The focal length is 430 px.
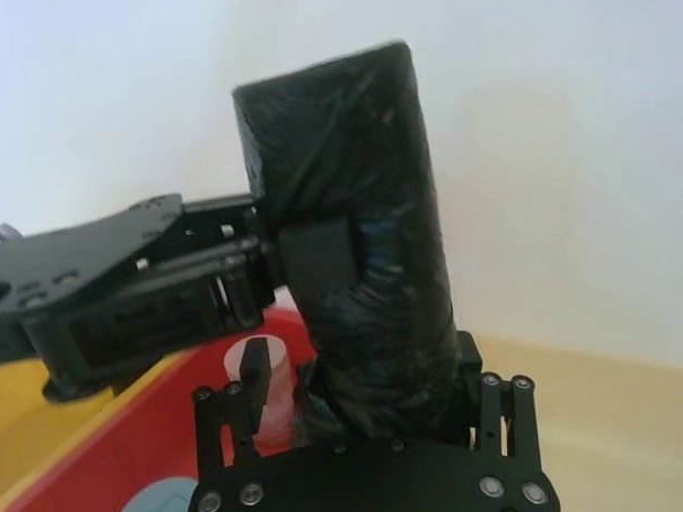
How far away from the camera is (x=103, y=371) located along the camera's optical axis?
3.98 inches

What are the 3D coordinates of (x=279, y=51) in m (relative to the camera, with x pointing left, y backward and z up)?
(0.045, -0.317, 0.152)

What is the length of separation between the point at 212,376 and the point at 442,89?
12.12 inches

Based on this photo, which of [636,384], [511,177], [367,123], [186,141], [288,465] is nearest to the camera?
[367,123]

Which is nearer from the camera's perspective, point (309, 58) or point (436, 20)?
point (436, 20)

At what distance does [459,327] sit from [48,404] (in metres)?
0.40

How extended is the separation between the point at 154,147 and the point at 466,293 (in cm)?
31.8

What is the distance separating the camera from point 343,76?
0.08 meters

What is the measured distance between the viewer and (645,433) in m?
0.32

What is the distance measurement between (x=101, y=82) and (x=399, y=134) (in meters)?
0.42

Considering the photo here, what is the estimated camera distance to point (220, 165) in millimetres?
390

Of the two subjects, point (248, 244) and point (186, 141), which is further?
point (186, 141)

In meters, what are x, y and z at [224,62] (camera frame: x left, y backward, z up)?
(0.092, -0.340, 0.154)

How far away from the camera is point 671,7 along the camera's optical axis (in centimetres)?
21.2

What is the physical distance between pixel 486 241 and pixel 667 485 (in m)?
0.21

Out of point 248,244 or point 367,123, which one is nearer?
point 367,123

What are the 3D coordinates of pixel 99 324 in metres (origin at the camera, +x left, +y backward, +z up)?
(0.057, -0.101, -0.016)

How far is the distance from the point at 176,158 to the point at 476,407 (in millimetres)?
362

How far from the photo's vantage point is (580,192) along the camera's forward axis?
0.28 m

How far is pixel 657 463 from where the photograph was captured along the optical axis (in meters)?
0.31

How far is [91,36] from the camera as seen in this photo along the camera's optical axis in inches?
15.05

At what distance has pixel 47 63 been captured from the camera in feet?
1.37

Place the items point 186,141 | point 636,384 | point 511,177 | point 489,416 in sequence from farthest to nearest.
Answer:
point 186,141, point 636,384, point 511,177, point 489,416
